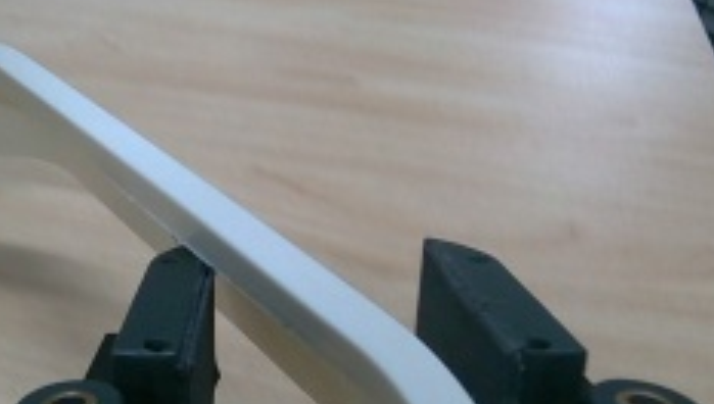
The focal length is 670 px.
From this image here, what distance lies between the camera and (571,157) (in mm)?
234

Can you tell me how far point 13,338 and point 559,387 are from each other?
134 mm

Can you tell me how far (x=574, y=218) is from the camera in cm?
21.2

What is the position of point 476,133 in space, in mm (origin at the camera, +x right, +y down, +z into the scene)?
(39, -23, 237)

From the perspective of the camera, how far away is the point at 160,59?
0.25 meters

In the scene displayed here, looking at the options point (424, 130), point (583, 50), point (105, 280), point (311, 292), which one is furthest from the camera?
point (583, 50)

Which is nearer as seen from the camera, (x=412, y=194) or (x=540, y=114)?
(x=412, y=194)

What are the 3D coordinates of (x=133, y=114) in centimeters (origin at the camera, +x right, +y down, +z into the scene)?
(-7.7, -3.0, 22.3)

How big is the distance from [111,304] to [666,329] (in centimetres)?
14.6

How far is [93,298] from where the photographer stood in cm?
16.6

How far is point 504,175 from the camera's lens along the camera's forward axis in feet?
0.73

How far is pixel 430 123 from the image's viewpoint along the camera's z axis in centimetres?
23.8

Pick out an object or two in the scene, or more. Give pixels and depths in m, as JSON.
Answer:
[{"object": "handle", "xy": [274, 264], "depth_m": 0.093}]

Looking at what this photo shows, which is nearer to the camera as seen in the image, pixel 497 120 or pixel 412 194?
pixel 412 194

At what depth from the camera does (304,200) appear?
20.3cm

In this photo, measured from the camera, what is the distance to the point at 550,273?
0.636 feet
